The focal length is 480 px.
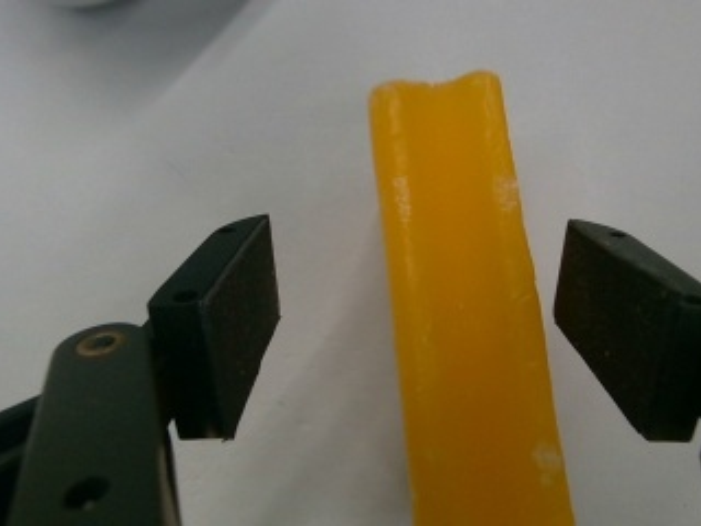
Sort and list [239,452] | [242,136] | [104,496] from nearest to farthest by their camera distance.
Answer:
1. [104,496]
2. [239,452]
3. [242,136]

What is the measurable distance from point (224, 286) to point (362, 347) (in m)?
0.082

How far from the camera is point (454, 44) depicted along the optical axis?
17.5 centimetres

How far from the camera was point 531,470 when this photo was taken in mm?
84

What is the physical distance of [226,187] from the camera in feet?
0.570

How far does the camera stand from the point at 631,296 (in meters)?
0.080

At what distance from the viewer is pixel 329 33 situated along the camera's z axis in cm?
18.2

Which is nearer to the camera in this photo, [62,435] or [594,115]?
[62,435]

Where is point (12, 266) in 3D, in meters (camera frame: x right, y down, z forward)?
(-0.119, 0.001, 0.176)

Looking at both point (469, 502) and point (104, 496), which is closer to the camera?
point (104, 496)

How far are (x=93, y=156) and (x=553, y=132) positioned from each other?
0.551ft

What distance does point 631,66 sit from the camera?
0.548 feet

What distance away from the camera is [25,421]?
7.0cm

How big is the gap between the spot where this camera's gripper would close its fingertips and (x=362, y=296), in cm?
5.3

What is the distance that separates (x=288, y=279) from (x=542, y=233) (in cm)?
8.9

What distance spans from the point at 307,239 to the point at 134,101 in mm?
87

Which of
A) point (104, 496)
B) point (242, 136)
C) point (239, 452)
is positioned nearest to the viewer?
point (104, 496)

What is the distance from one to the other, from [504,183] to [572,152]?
8.7cm

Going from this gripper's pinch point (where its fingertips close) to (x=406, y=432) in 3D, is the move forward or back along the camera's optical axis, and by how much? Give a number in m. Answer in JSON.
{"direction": "back", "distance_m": 0.019}

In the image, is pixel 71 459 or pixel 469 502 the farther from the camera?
pixel 469 502

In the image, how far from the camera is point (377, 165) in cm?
10.2

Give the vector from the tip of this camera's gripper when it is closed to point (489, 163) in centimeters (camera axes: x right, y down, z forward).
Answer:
(1.0, -2.2, -1.5)

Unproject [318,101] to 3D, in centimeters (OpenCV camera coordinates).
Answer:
(-1.1, -5.9, 17.7)

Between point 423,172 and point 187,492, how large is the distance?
126mm

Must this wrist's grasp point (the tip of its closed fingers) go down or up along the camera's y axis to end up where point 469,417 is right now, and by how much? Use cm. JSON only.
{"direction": "down", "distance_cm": 2.7}

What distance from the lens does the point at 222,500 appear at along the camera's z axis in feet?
0.497

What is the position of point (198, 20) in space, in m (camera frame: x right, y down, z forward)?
(-0.059, -0.095, 0.190)
